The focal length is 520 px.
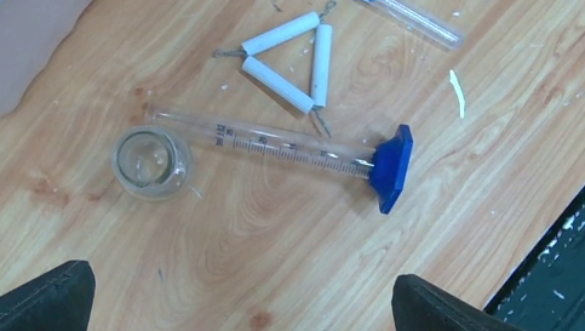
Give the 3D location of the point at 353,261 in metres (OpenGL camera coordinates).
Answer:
(0.041, -0.066, -0.362)

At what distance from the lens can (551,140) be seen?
1.261ft

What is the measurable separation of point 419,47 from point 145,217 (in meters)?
0.221

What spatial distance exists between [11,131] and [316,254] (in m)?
0.224

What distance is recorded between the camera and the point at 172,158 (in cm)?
27.9

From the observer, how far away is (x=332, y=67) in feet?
1.214

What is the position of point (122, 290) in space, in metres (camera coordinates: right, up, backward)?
(-0.116, -0.085, -0.342)

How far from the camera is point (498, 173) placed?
37.8 centimetres

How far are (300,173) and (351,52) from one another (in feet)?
0.296

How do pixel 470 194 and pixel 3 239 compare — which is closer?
pixel 3 239

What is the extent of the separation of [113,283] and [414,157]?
0.736ft

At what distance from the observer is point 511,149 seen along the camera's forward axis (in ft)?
1.249

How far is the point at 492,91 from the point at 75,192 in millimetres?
295

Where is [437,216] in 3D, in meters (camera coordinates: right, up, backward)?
(0.100, -0.036, -0.371)

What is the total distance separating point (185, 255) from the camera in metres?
0.349

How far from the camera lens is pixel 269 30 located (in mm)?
360

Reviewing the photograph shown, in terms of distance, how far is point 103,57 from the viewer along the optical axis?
1.155ft

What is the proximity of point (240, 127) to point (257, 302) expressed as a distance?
0.120m

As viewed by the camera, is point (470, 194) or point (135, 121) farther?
point (470, 194)

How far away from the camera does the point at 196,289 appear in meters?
0.348

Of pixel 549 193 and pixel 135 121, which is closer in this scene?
pixel 135 121
